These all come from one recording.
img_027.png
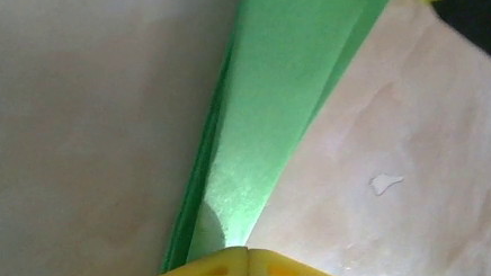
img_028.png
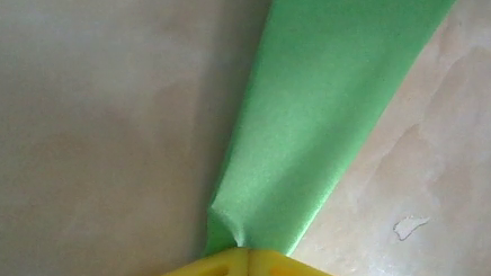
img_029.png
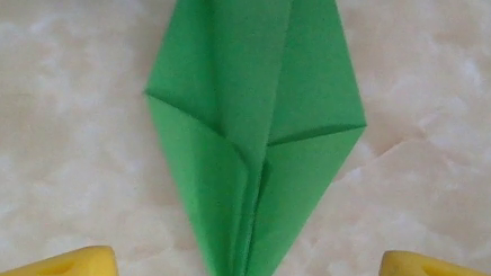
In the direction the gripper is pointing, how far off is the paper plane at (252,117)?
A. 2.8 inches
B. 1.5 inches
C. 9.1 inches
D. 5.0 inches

D.

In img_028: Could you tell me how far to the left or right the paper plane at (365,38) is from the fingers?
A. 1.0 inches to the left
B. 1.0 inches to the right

B.

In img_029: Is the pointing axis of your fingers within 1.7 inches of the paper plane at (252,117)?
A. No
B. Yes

B.

